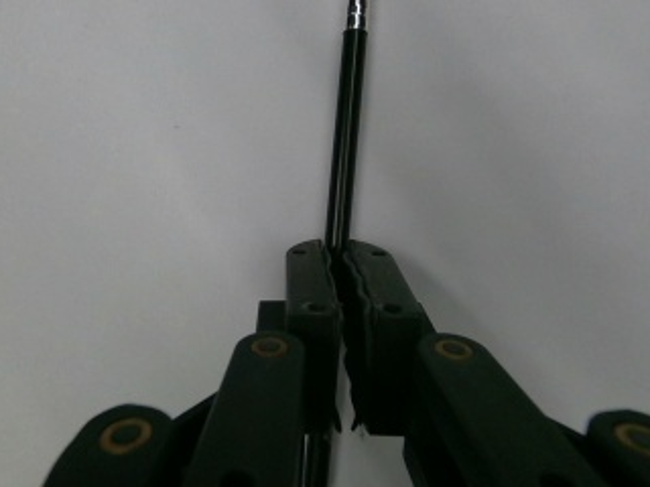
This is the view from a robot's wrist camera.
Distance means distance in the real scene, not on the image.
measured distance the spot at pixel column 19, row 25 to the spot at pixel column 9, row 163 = 1.5 inches.
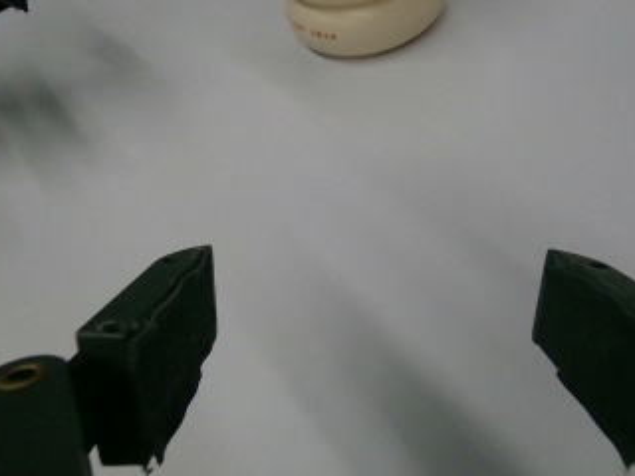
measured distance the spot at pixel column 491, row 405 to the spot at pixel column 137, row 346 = 4.7 inches.
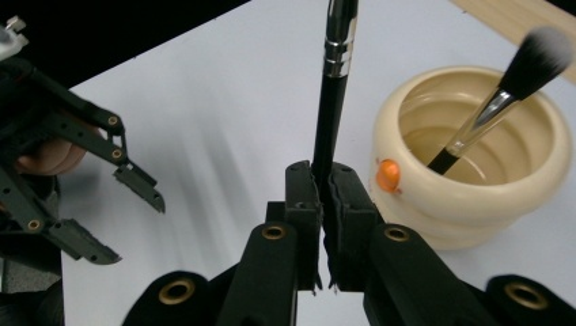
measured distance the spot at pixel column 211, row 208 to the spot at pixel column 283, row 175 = 3.0 inches.
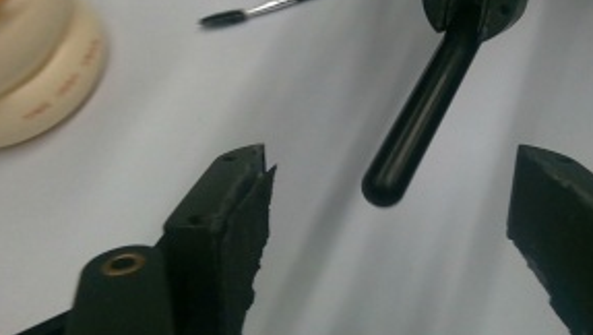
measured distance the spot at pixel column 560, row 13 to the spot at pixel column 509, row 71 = 2.0 inches.
